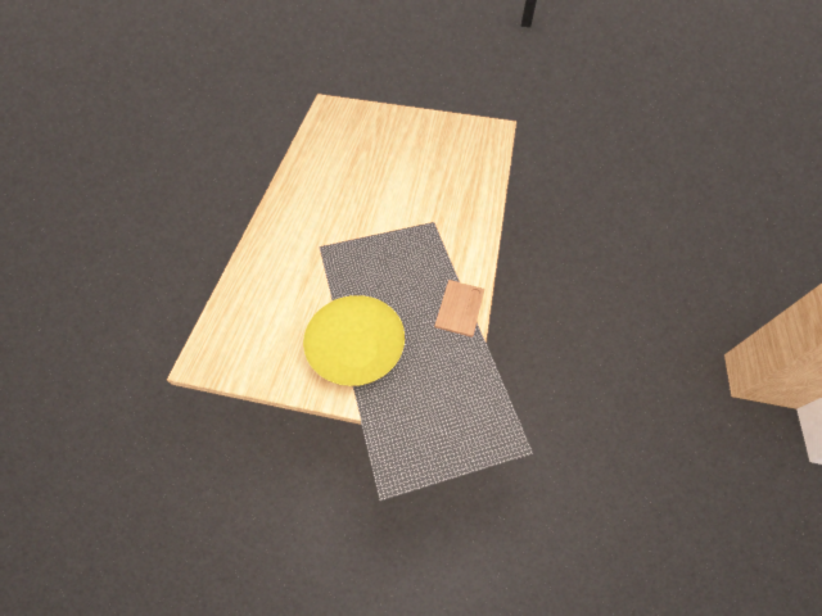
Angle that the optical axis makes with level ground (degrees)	58
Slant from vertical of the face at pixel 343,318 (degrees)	58
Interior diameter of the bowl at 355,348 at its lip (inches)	8.8
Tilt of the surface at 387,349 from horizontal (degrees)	31
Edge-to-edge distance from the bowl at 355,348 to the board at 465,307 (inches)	3.6
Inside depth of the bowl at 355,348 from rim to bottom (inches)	2.1
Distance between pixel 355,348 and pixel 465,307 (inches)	11.2
